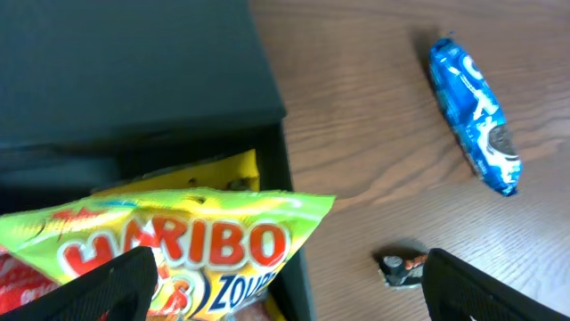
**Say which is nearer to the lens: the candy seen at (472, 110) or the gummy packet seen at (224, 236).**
The closer one is the gummy packet.

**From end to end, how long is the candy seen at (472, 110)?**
It's about 182 millimetres long.

